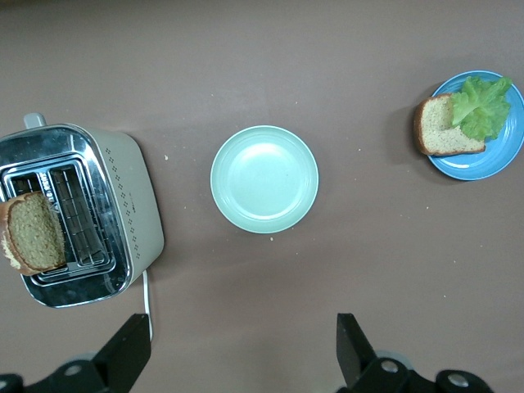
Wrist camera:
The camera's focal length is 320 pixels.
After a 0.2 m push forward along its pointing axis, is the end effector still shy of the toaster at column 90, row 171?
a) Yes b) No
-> a
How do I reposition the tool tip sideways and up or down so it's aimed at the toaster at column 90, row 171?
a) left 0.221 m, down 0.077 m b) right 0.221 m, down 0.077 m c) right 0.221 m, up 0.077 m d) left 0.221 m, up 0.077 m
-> d
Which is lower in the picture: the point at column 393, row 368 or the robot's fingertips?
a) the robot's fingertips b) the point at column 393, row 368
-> b
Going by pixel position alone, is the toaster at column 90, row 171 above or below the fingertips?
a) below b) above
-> b
